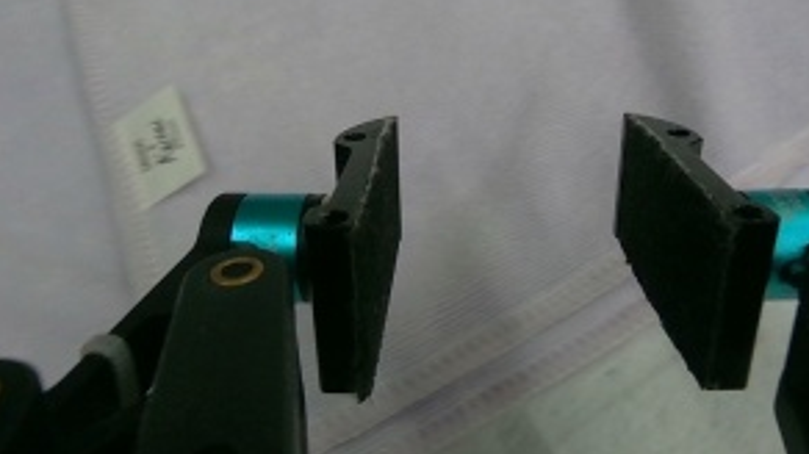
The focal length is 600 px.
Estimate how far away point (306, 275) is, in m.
0.078
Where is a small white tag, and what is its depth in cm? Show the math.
Location: (159, 145)
Endpoints: (126, 159), (191, 134)
Span in the image = sqrt((191 - 126)^2 + (159 - 134)^2) = 70 px
True span ≈ 1.7 cm
Depth = focal length * true span / span in the image = 600 * 1.7 / 70 = 14.6 cm
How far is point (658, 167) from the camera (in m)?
0.090
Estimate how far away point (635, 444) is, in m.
0.118
